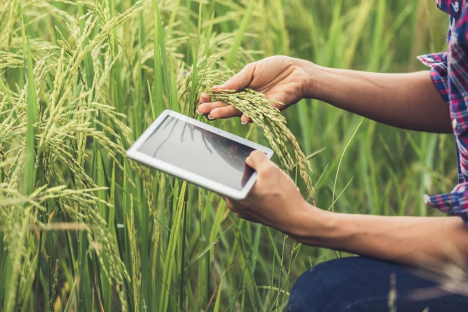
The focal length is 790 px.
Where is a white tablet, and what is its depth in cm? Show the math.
Location: (198, 154)
Endpoints: (140, 136), (256, 173)
Size in pixels = sqrt((256 - 140)^2 + (173 - 136)^2) = 122 px
Real size ≈ 20.0 cm
Distance = focal length * real size / size in pixels = 790 * 20.0 / 122 = 129.5 cm
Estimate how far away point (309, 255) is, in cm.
193.9
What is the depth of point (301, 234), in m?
1.277
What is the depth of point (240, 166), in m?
1.312
